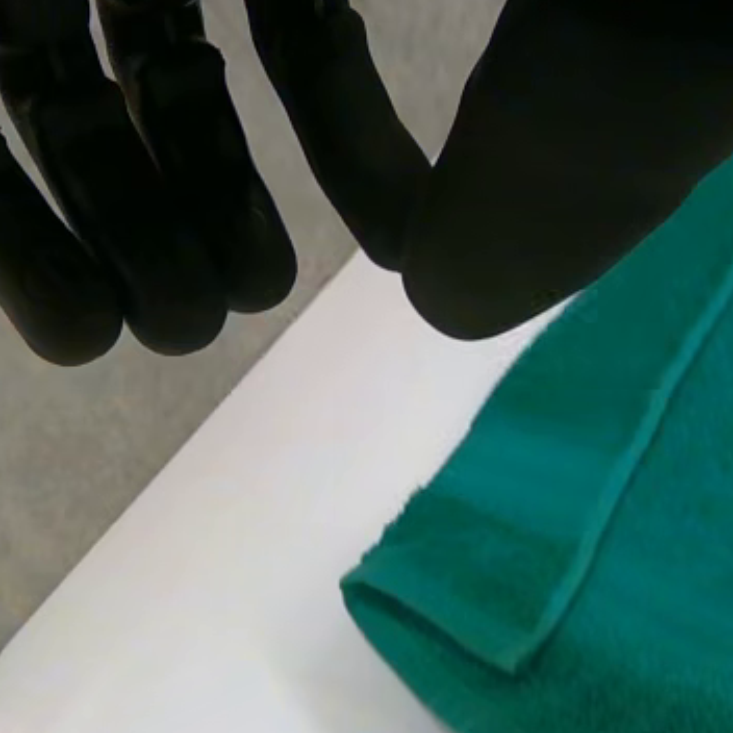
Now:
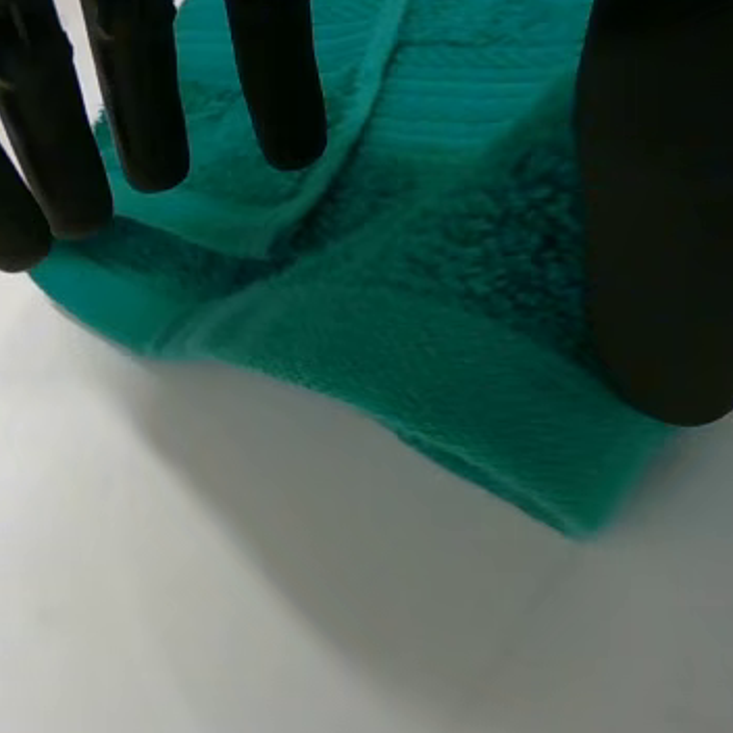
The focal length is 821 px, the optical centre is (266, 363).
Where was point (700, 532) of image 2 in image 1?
out of view
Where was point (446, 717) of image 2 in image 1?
out of view
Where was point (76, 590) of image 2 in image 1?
out of view
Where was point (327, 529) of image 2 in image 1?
out of view
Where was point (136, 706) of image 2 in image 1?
out of view
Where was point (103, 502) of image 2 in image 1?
out of view
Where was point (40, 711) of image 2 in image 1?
out of view
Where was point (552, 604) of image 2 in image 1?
out of view
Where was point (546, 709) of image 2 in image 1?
out of view
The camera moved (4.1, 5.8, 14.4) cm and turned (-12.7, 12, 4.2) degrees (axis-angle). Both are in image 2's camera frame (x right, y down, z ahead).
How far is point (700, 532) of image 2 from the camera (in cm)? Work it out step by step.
Match in image 1: out of view, so can't triangulate
Estimated depth ≈ 11.1 cm
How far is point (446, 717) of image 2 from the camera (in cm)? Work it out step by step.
Match in image 1: out of view, so can't triangulate
Estimated depth ≈ 12.0 cm
